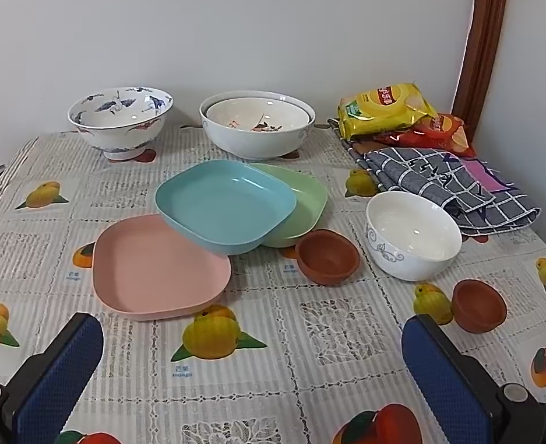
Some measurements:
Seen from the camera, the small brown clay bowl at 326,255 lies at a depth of 16.2 in.
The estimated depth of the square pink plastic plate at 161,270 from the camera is 14.7 in.
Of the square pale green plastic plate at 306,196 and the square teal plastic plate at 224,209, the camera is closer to the square teal plastic plate.
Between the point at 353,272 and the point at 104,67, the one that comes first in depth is the point at 353,272.
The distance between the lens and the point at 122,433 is 9.3 in.
